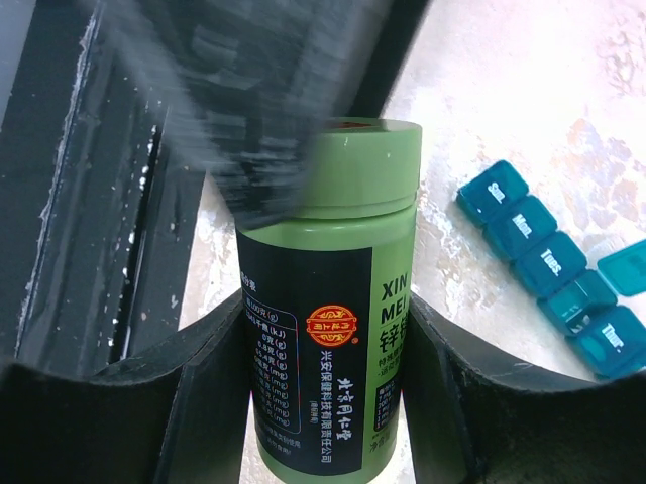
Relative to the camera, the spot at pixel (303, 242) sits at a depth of 9.0cm.
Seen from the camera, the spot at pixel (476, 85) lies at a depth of 29.0cm.
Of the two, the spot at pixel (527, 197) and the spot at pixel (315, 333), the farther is the spot at pixel (527, 197).
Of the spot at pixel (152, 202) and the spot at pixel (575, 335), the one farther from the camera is the spot at pixel (152, 202).
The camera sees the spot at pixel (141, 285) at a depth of 27.8cm.
